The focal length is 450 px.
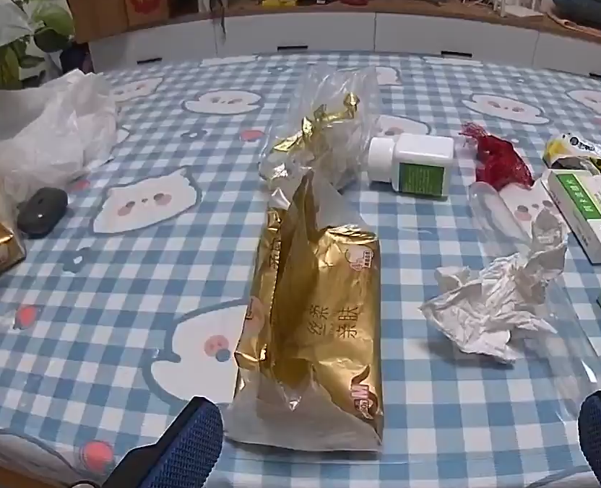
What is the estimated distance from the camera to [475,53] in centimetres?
136.3

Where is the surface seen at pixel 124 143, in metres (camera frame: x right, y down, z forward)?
(-0.206, -0.116, 0.477)

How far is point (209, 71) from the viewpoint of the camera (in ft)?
2.037

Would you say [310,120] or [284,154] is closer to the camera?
[310,120]

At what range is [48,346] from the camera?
0.276 meters

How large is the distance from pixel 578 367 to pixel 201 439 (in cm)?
22.8

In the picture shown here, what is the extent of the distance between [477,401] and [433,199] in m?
0.182

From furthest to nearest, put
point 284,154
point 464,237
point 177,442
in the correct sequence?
point 284,154, point 464,237, point 177,442

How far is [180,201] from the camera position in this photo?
14.92 inches

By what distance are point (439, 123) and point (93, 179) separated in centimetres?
36.9

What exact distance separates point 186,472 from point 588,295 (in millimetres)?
285

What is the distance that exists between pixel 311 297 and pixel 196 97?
1.262ft

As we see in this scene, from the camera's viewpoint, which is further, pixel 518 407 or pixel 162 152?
pixel 162 152

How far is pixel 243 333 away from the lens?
0.597 ft

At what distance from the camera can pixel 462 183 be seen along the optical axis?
0.364 meters

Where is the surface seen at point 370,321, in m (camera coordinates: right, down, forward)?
(0.041, 0.045, 0.255)

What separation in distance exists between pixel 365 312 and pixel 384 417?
6.5 cm

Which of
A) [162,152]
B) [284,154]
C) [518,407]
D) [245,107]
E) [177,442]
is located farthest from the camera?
[245,107]

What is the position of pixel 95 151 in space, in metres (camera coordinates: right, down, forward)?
(-0.228, -0.102, 0.445)

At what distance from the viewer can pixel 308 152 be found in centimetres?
31.8

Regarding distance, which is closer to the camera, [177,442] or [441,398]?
[177,442]

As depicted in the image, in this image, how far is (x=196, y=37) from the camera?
58.43 inches

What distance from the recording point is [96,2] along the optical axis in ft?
4.411
